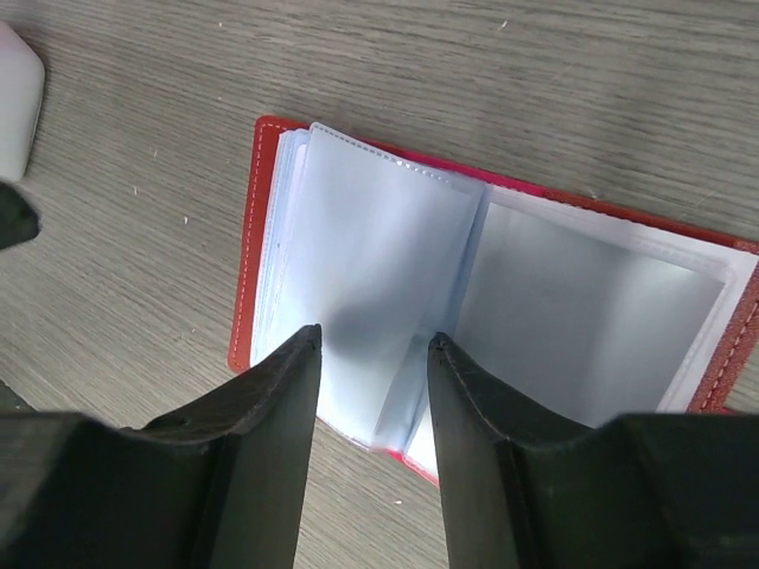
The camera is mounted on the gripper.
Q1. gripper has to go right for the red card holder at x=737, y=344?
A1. yep

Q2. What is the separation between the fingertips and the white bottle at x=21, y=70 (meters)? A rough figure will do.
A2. about 0.21 m

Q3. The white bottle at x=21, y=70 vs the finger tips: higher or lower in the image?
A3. higher

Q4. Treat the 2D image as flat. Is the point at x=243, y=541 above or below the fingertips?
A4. below

